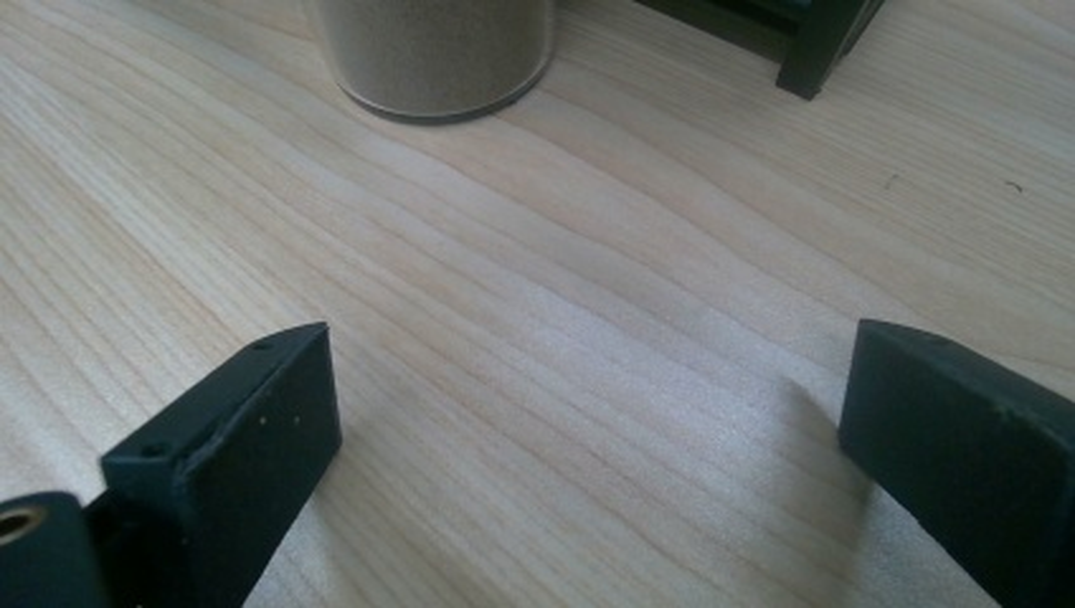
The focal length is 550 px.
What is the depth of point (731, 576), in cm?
9.4
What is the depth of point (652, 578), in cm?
9.4
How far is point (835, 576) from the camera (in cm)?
9.4
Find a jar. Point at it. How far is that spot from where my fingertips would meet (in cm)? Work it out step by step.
Where the fingertips would meet: pixel (580, 336), depth ≈ 11.2 cm
Jar: pixel (432, 49), depth ≈ 12.1 cm
Ahead = object depth - fingertip depth = 12.1 - 11.2 = 0.9 cm
Right of the fingertips ≈ -3.2 cm
Down from the fingertips ≈ -6.3 cm
Distance = √(ahead² + right² + down²) = √(0.9² + (-3.2)² + (-6.3)²) = 7.1 cm
